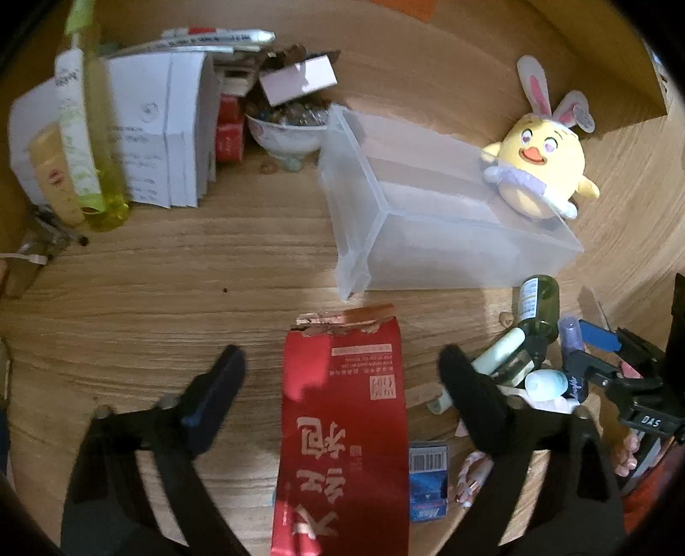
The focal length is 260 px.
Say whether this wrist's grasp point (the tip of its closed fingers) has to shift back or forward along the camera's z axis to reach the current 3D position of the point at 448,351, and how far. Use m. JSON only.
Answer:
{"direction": "back", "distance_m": 0.037}

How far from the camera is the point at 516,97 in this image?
0.296 m

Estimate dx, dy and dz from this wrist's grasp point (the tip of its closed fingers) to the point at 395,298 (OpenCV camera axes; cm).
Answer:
(3.8, -1.9, 5.7)

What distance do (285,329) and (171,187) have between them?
0.149m

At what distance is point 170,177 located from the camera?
16.5cm

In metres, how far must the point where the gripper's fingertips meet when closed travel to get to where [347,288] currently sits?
0.045

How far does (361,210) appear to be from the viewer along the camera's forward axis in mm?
142

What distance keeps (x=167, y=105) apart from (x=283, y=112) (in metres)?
0.124

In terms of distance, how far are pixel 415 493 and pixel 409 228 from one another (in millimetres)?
141

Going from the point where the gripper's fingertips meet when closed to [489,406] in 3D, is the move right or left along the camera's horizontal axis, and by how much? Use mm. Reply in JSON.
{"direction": "right", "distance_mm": 46}

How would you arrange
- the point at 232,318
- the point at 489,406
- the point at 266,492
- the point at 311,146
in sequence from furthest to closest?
the point at 311,146
the point at 232,318
the point at 266,492
the point at 489,406

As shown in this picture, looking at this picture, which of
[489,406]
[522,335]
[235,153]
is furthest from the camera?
[235,153]

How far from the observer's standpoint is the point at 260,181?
236 millimetres

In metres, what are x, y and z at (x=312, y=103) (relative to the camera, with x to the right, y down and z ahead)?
(-0.033, -0.193, 0.245)

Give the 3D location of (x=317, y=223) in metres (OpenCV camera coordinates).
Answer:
(-0.021, -0.045, 0.216)

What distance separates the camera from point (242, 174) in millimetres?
237

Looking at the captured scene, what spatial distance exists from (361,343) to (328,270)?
8.4cm

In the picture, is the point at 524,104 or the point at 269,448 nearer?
the point at 269,448

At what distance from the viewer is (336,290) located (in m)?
0.179

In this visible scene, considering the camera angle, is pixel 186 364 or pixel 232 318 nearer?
pixel 186 364

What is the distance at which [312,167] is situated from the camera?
0.890ft

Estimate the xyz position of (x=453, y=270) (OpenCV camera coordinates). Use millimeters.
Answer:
(80, -5, 180)

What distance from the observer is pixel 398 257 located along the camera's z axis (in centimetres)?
15.2

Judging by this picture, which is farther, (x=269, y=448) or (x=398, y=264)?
(x=398, y=264)

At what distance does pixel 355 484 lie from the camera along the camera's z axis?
78 mm

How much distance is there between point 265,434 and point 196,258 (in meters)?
0.125

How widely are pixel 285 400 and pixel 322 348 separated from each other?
0.029 metres
